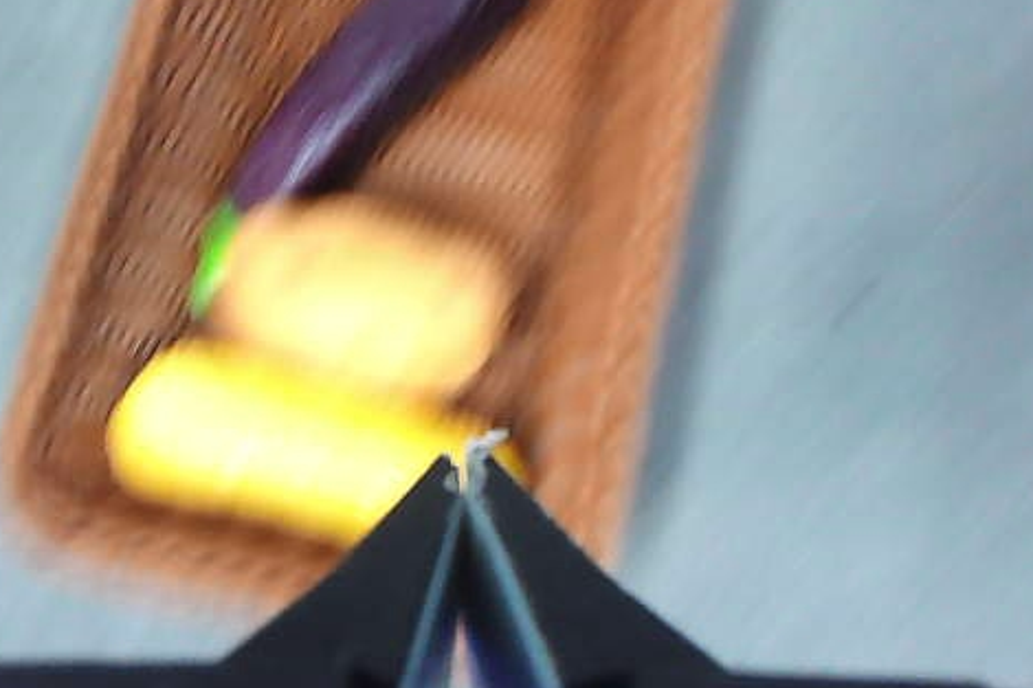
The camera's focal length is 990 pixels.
breadth of the orange-brown potato at (x=361, y=297)	54 millimetres
the yellow corn cob at (x=273, y=442) distance from viewpoint	309 millimetres
Euclidean the orange-brown potato at (x=361, y=297)–the basket at (x=636, y=23)	156 millimetres
